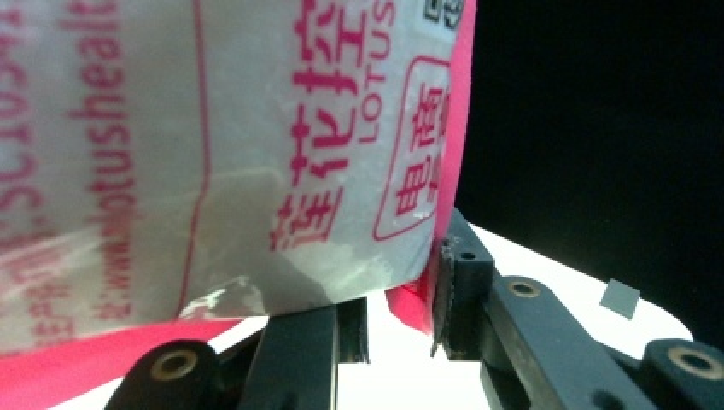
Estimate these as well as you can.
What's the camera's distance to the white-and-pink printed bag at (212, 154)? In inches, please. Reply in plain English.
The distance from the camera to the white-and-pink printed bag at (212, 154) comes out to 1.8 inches.
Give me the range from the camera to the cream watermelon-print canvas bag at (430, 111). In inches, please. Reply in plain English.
I don't see any cream watermelon-print canvas bag in this image.
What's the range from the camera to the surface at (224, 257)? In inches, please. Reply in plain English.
The z-distance from the camera to the surface at (224, 257) is 2.2 inches.
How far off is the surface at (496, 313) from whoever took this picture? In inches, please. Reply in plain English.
The surface at (496, 313) has a depth from the camera of 2.7 inches.
